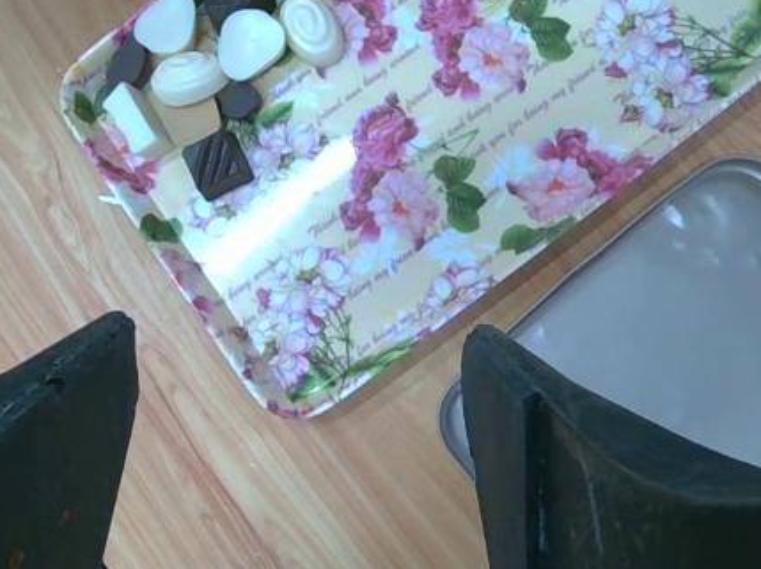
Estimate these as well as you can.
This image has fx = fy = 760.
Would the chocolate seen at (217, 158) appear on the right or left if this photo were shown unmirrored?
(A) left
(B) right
A
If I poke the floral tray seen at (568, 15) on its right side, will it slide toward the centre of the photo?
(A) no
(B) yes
B
